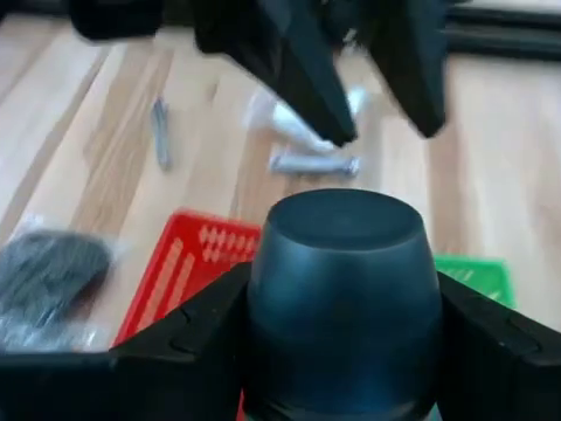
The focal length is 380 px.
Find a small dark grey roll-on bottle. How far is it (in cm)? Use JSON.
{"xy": [344, 296], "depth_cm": 6.7}
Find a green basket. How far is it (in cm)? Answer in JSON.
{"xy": [480, 274], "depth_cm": 25.5}
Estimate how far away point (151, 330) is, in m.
0.07
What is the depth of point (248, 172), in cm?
35.1
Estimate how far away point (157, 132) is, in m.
0.36
